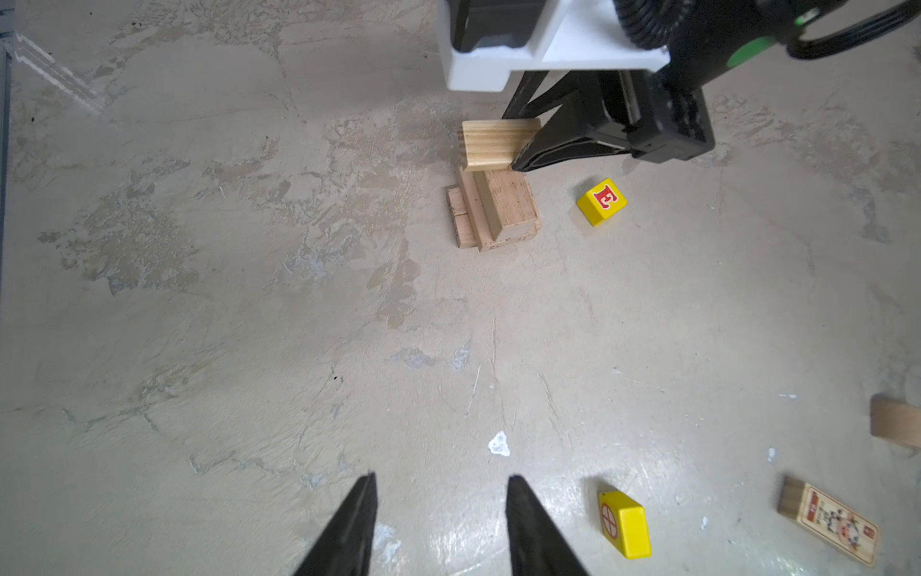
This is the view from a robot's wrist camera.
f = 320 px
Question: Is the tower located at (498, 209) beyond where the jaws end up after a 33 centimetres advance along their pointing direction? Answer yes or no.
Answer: No.

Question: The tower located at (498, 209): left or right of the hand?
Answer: right

